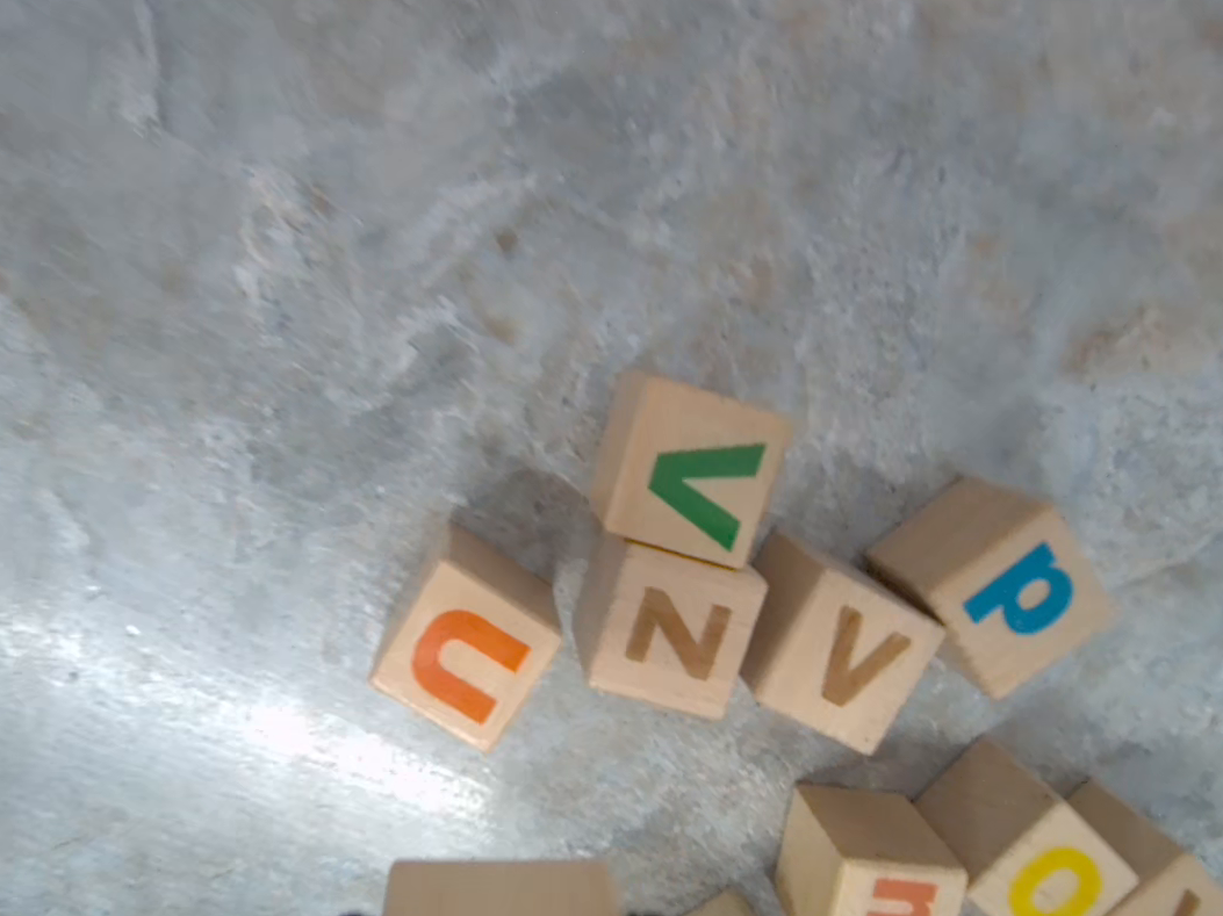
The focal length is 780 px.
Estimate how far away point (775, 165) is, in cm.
16.7
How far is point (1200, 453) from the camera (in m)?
0.185
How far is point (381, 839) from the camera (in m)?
0.199
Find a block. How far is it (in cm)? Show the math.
Position in the image: (984, 557)
Opposite edges: (943, 623), (1066, 526)
Span in the image = √((1066 − 943)² + (623 − 526)²) = 157 px
Actual span ≈ 3.0 cm
Depth = focal length × actual span ÷ span in the image = 780 × 3.0 ÷ 157 = 14.9 cm
